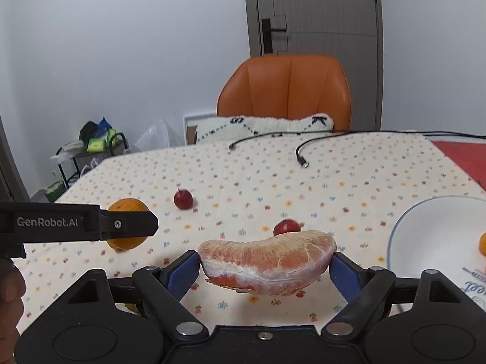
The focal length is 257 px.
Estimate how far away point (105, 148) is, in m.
1.531
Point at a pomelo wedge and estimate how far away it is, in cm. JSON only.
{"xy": [267, 262], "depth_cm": 11.6}
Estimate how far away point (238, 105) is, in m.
0.878
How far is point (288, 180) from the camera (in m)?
0.352
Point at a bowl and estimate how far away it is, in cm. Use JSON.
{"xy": [429, 227], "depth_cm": 20.4}
